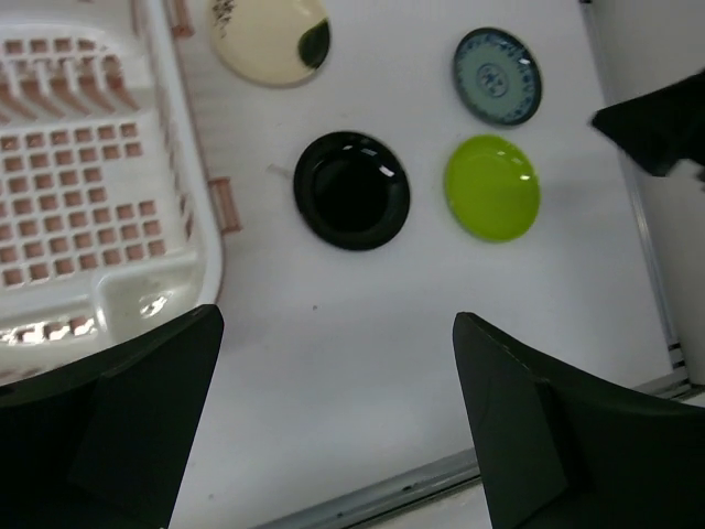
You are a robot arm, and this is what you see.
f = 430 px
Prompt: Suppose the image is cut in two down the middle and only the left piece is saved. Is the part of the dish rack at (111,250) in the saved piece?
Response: yes

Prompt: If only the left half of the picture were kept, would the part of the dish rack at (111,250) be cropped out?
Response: no

